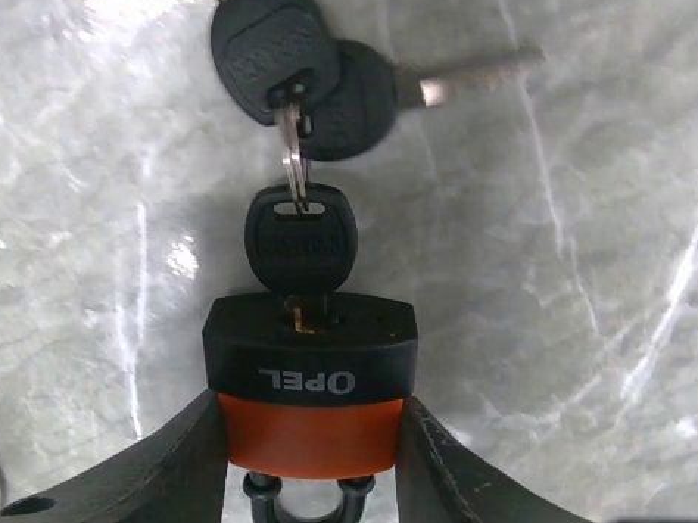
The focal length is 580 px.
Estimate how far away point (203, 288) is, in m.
0.137
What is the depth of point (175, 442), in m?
0.104
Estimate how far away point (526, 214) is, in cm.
13.1
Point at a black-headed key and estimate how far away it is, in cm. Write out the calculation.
Location: (276, 50)
Edges: (220, 77), (324, 23)
Size in the image = sqrt((324 - 220)^2 + (77 - 23)^2) = 117 px
Real size: about 2.2 cm
Distance from the camera = focal length * real size / size in the image = 580 * 2.2 / 117 = 10.9 cm
